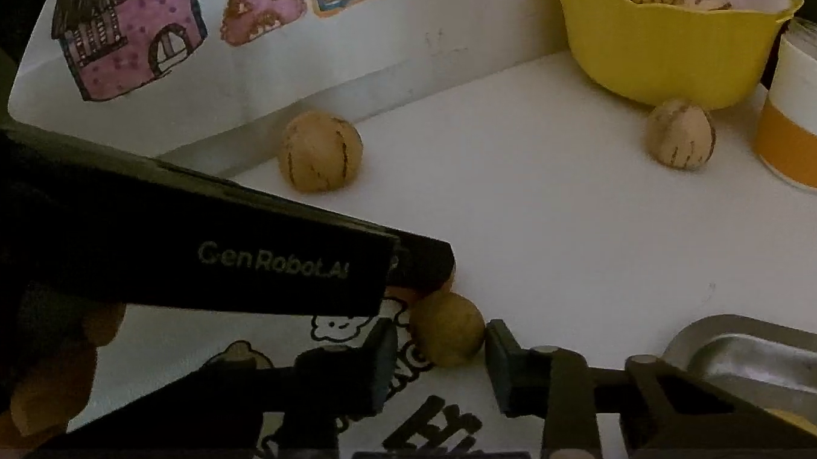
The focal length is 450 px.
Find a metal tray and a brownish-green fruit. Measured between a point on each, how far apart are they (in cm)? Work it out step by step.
Metal tray: at (798, 362), depth ~ 13.9 cm
Brownish-green fruit: at (448, 327), depth ~ 15.2 cm
Offset across the image ~ 15.0 cm
Depth offset = 15.2 - 13.9 = 1.3 cm
Total distance = sqrt(offset across the image**2 + depth offset**2) = sqrt(15.0**2 + 1.3**2) = 15.1 cm
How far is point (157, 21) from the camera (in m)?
0.169
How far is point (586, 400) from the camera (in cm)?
7.4
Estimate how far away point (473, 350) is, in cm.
15.5
